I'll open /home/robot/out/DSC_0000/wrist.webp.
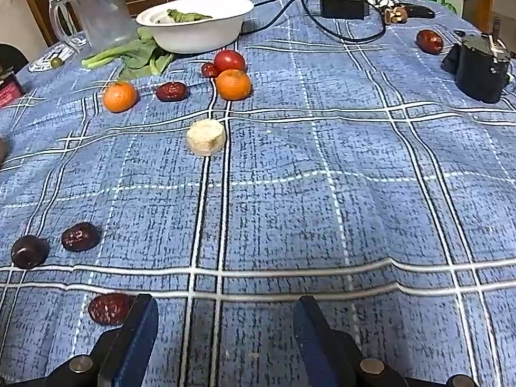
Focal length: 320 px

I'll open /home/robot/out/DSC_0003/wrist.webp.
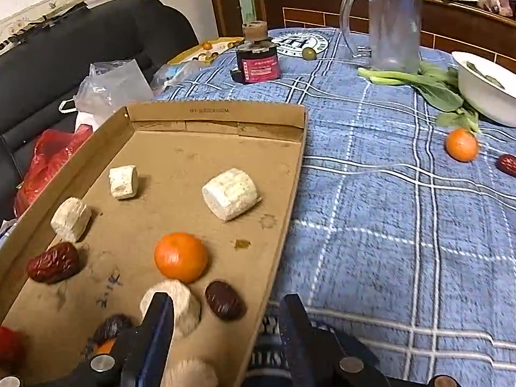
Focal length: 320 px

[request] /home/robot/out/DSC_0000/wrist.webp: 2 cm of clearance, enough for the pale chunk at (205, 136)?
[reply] No
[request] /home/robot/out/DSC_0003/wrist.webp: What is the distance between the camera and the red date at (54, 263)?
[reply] The camera sees the red date at (54, 263) at a depth of 21.5 cm.
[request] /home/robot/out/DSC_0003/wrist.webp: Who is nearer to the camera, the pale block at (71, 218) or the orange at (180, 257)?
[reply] Of the pale block at (71, 218) and the orange at (180, 257), the lower depth value goes to the orange.
